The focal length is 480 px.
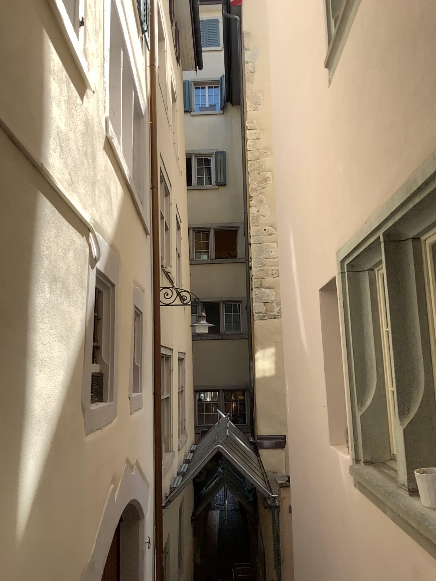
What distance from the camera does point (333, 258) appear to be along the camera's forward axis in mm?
3359

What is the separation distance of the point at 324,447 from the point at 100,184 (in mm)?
2631

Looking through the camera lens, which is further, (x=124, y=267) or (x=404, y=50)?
(x=124, y=267)

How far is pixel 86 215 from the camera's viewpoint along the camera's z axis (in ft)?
10.1

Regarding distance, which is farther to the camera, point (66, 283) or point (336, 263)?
point (336, 263)

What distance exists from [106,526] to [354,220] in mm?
2776

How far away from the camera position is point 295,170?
4848 millimetres

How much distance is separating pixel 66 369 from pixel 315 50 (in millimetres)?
2948

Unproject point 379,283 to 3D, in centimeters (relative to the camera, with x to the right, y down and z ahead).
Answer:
(83, -3, 251)

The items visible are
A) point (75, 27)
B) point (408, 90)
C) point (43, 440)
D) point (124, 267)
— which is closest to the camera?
point (408, 90)

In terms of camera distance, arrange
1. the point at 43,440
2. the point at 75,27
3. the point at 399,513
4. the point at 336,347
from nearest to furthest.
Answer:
the point at 399,513
the point at 43,440
the point at 75,27
the point at 336,347

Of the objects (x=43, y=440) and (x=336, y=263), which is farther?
(x=336, y=263)

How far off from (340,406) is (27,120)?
2734mm

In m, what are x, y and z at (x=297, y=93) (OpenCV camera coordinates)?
(0.73, -1.82, 4.50)

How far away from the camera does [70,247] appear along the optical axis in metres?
2.76

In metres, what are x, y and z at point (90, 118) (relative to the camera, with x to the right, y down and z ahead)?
(-0.89, -1.18, 3.35)

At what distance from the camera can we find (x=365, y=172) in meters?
2.52

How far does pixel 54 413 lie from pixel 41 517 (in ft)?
1.55

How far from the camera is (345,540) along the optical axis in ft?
10.4

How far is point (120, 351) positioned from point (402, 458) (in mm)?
2612

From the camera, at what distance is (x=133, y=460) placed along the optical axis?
432 cm

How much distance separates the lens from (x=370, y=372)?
291 centimetres

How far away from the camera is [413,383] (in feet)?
7.46
